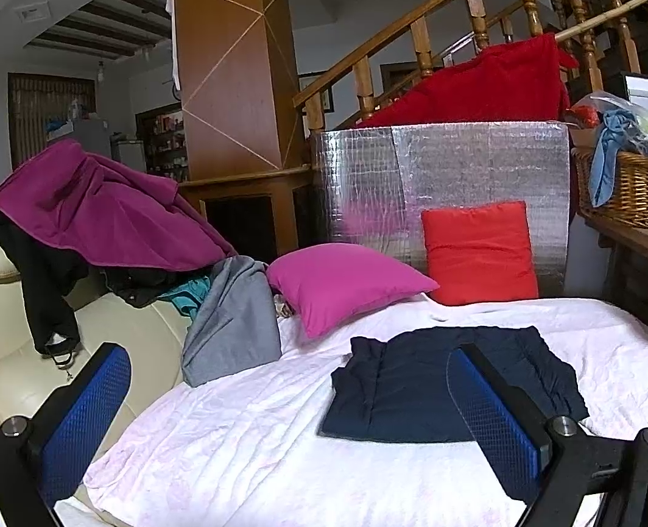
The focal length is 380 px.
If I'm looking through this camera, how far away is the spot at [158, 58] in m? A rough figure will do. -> About 4.3m
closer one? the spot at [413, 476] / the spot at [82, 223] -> The spot at [413, 476]
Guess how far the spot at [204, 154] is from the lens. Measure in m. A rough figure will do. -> About 1.3m
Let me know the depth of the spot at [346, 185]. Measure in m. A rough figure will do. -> About 1.4m
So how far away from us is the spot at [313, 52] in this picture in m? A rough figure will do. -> About 4.2m
